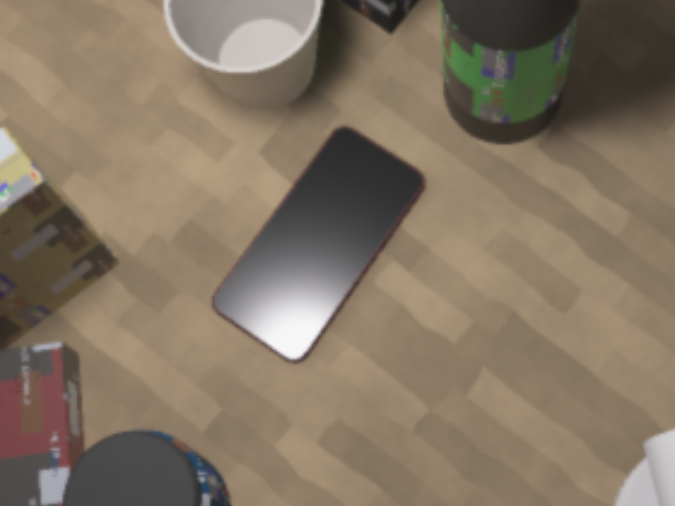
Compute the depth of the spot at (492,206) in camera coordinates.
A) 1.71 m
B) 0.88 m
B
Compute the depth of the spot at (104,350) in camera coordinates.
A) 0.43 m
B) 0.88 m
B
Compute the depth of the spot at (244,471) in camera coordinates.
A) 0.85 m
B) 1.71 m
A
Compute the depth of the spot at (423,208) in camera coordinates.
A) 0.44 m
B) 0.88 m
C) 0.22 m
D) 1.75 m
B
